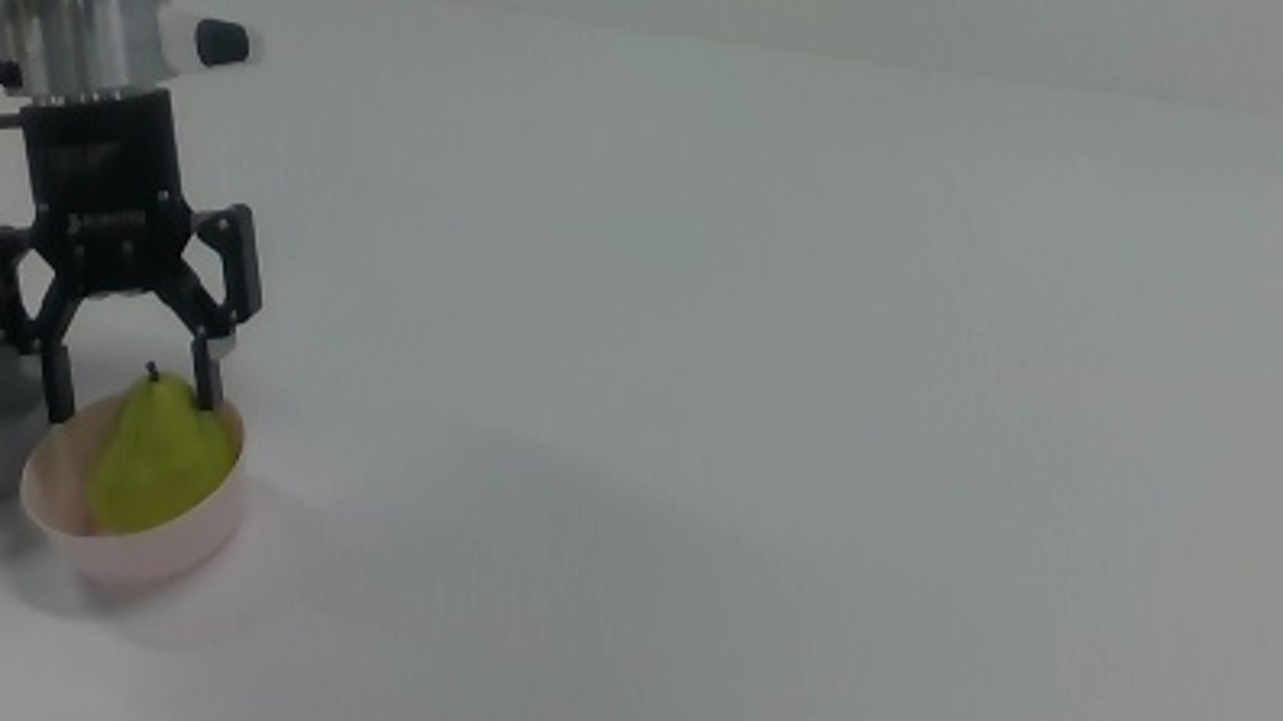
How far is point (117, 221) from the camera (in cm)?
101.2
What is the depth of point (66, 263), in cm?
100.9
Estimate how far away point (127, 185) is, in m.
0.99
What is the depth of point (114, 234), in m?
1.01
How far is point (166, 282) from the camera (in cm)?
100.7
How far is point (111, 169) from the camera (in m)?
0.98
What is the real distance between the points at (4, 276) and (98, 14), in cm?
15.6
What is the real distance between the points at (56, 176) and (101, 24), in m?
0.08
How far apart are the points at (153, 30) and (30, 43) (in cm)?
6.1
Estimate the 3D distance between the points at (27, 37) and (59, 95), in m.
0.04
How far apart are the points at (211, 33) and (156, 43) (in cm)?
3.5
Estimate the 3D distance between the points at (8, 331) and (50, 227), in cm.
6.0
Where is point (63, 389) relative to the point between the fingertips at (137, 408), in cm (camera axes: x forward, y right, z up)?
0.0, -3.9, 1.0
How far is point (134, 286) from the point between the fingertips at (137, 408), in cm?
7.0
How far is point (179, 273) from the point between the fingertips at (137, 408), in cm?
7.5
